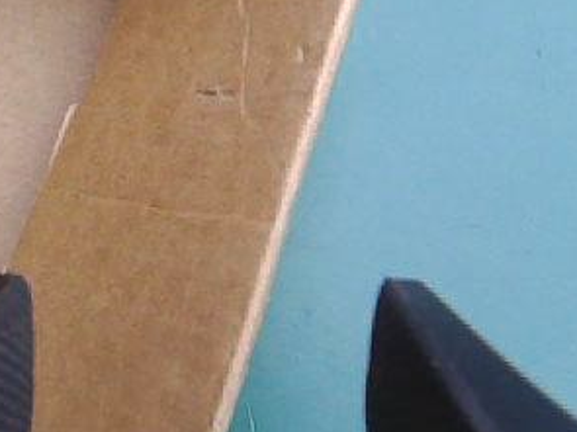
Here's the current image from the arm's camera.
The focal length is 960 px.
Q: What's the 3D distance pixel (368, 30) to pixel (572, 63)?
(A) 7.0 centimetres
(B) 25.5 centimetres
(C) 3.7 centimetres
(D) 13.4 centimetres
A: A
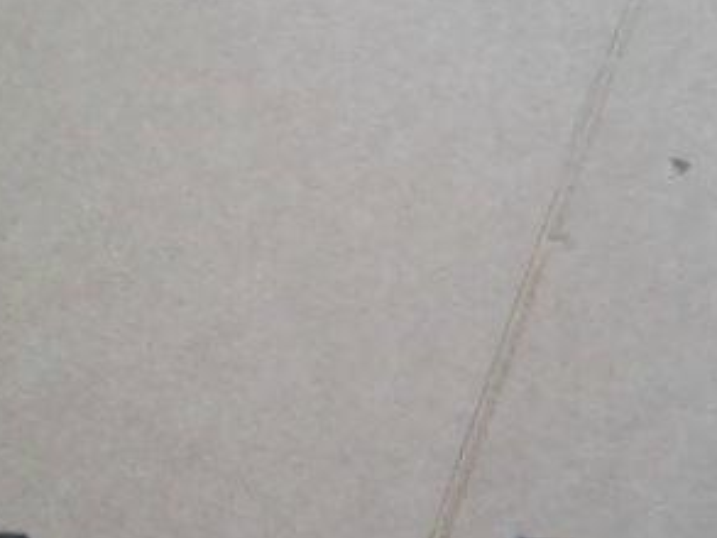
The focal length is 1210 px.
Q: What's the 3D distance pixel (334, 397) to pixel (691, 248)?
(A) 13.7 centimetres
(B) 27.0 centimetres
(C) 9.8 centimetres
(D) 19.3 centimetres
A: C
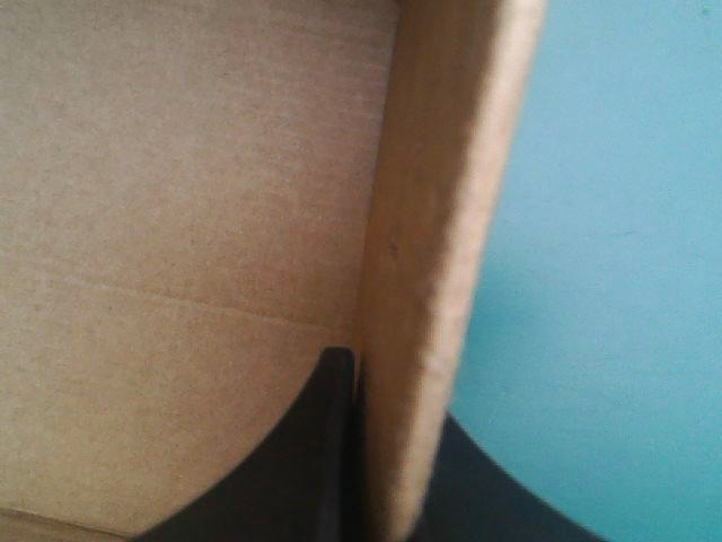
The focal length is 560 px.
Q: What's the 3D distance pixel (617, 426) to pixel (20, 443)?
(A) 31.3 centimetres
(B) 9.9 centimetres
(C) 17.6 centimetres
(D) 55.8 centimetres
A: C
